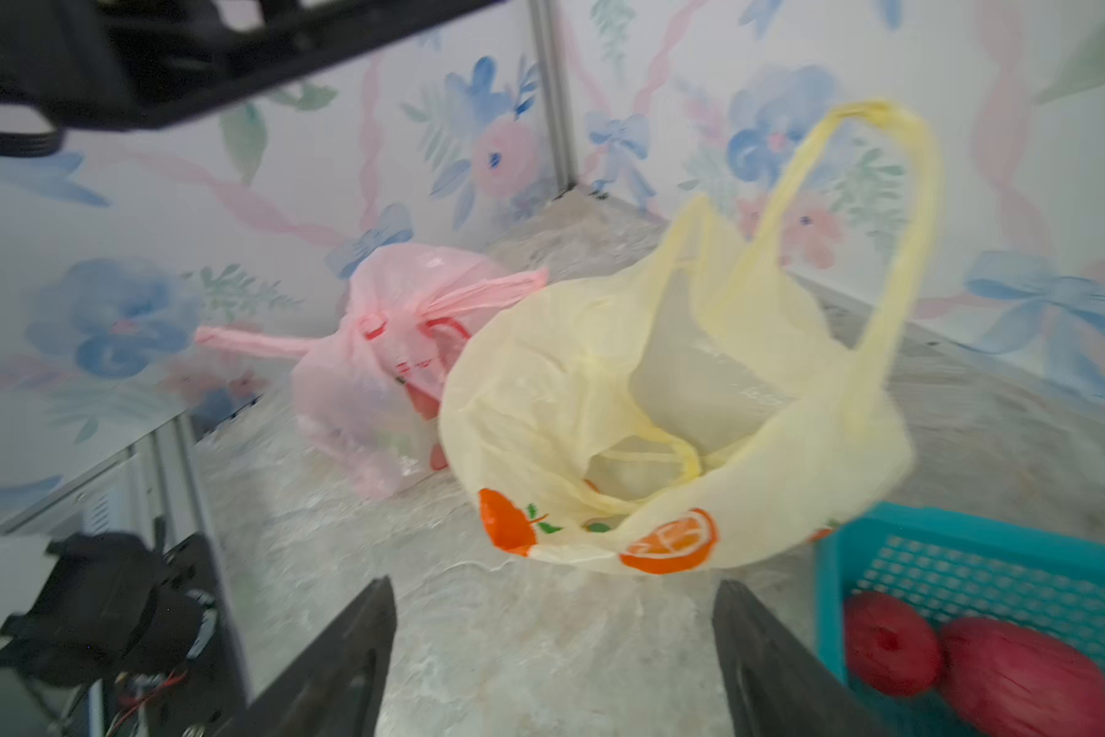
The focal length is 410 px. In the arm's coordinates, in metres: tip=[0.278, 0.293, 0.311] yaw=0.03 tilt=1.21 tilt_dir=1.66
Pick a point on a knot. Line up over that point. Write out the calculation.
Knot: at (372, 321)
Where the gripper would land: (623, 724)
Error right in the picture ≈ -0.218 m
Error up in the picture ≈ 0.283 m
Picture right, in the arm's axes = (cos(yaw), sin(yaw)) = (cos(0.03), sin(0.03)) = (1.000, 0.030)
Picture up, in the arm's axes = (-sin(yaw), cos(yaw)) = (-0.030, 1.000)
Move = error right × picture right + error up × picture up = -0.218 × (1.000, 0.030) + 0.283 × (-0.030, 1.000) = (-0.226, 0.276) m
Target = tip + move = (0.278, 0.293) + (-0.226, 0.276) = (0.052, 0.569) m
Length of the move = √((-0.226)² + 0.276²) = 0.357 m
Lined up before the move (within 0.02 m)? 0.357 ≥ 0.02, so no
